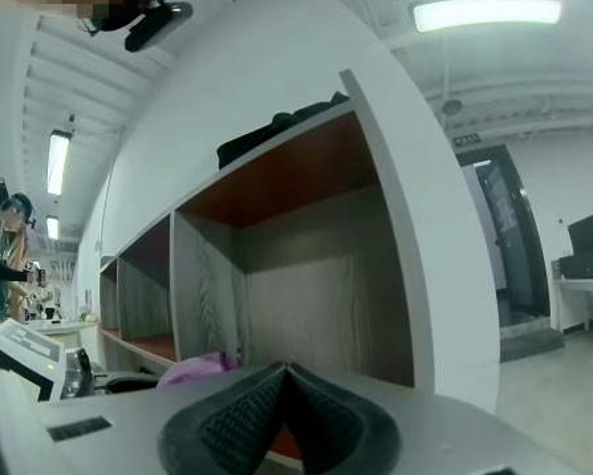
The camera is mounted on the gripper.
Work out how far the point at (323,105) is from the camera's viewpoint. Answer: Around 218 mm
Work out how far the point at (154,357) is from the camera's viewpoint. Answer: Around 234 mm
Work out how far the point at (240,84) is from the camera's viewpoint. Answer: Around 488 mm
Work out how far the point at (215,201) is from the camera's viewpoint. Answer: Around 248 mm
Work out how far the point at (277,128) is from the camera's viewpoint. Answer: Around 190 mm
Work out how far the point at (362,402) is from the camera's viewpoint. Answer: Around 56 mm
If I drew a straight line from the point at (323,105) to the point at (277,128), how long would it be? Answer: Around 74 mm
Estimate how far from the lens the point at (327,392) is. Answer: Around 67 mm
